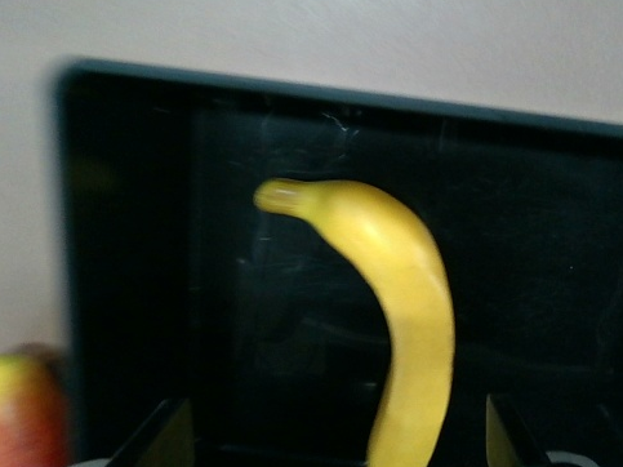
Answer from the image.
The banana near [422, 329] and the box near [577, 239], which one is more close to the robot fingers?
It would be the banana.

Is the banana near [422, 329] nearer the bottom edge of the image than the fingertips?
No.

